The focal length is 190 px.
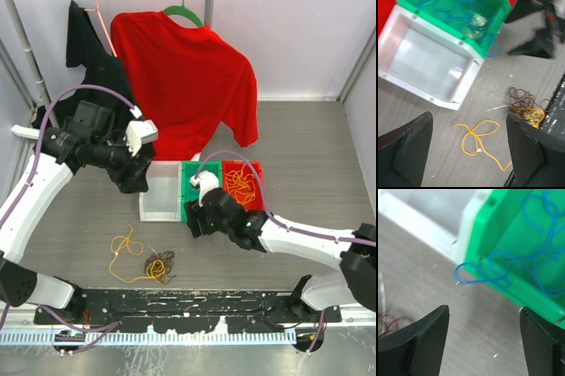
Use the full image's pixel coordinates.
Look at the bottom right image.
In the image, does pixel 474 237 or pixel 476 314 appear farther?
pixel 476 314

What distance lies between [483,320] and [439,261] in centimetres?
8.7

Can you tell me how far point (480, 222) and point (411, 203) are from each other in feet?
0.44

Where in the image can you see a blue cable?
(563, 249)

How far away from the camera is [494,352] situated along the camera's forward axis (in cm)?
21.5

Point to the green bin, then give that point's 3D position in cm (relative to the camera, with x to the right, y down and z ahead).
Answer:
[522,291], at (4.7, 0.8, 17.1)

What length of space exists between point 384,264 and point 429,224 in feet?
0.31

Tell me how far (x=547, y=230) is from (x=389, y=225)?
0.19 m

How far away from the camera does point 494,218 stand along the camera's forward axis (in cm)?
15.3

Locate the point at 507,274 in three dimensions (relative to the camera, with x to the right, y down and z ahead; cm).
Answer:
(3.3, -0.7, 17.1)

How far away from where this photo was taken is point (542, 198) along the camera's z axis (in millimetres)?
205

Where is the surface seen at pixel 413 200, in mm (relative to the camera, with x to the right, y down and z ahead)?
(-70, -100, 240)

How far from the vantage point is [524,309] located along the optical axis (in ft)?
0.42

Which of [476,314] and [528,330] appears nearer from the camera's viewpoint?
[528,330]

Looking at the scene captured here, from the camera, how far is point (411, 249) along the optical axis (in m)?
0.24

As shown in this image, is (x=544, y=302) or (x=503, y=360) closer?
(x=544, y=302)

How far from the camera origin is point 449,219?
23.0cm

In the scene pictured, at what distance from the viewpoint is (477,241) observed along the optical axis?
15.8cm

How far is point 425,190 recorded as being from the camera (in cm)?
23.7
